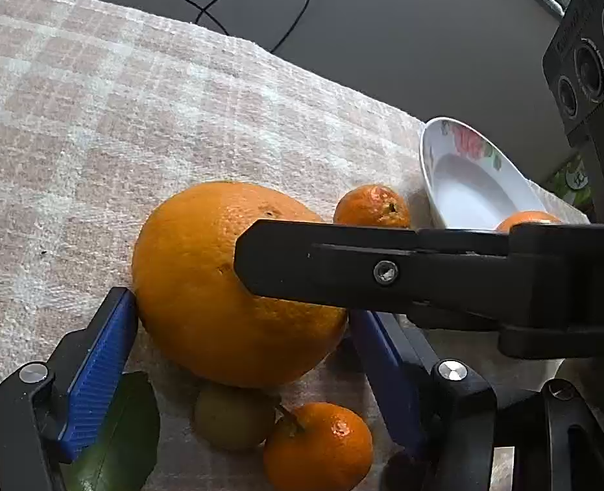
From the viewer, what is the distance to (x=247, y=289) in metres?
0.10

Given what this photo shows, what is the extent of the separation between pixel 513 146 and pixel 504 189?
605 millimetres

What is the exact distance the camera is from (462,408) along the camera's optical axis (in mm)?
72

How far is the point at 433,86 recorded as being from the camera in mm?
641

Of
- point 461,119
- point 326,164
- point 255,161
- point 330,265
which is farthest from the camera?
point 461,119

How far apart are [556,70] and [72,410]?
0.20 metres

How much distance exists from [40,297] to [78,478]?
2.50 inches

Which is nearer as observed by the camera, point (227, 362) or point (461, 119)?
point (227, 362)

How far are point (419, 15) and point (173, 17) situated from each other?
1.201ft

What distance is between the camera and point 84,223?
139 mm

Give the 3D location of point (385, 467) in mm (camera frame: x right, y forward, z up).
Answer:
(39, 153, -97)

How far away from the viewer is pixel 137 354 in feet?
0.42

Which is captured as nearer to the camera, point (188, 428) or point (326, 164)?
point (188, 428)

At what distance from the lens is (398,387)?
0.09 meters

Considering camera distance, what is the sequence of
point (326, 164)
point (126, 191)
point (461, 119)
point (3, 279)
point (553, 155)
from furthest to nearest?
point (553, 155) > point (461, 119) > point (326, 164) > point (126, 191) > point (3, 279)

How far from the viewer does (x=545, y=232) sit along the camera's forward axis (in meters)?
0.05

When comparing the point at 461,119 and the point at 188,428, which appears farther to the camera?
the point at 461,119

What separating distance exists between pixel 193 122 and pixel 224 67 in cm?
6.3

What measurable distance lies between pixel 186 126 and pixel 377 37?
47.5cm

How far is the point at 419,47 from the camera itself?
568 millimetres

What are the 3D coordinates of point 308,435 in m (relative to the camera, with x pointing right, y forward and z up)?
(0.004, 0.119, -0.062)

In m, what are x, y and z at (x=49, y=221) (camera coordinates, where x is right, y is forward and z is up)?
(-0.096, 0.131, 0.007)

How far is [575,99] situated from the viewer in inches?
4.82
